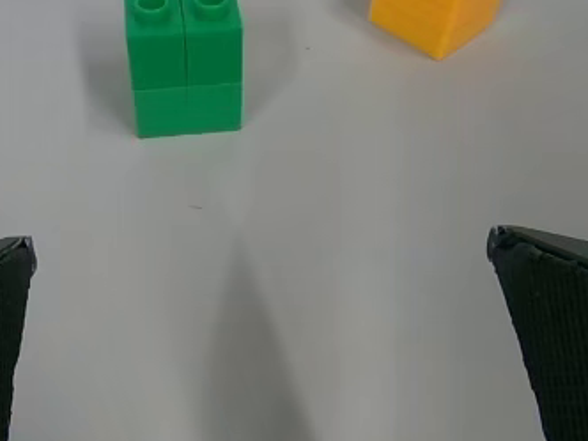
Prompt: Checking: how far is pixel (489, 13) from my camera right now in cm?
Response: Roughly 24.1 cm.

Prompt: Estimate how far from the lens pixel (193, 197) is. Give it in cm.
Response: Roughly 19.2 cm.

Prompt: From this vantage point, how far off is pixel (91, 147) in cm?
Response: Roughly 19.9 cm.

